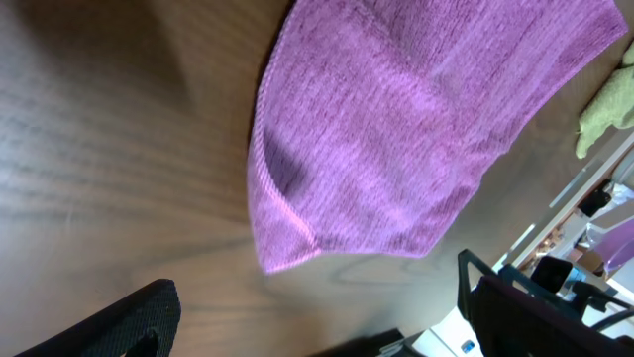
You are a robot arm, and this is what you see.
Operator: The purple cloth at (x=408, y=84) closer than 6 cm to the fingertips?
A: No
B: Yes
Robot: A
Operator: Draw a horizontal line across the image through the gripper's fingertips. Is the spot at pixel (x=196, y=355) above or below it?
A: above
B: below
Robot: B
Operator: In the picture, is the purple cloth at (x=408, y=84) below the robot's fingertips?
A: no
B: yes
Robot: A
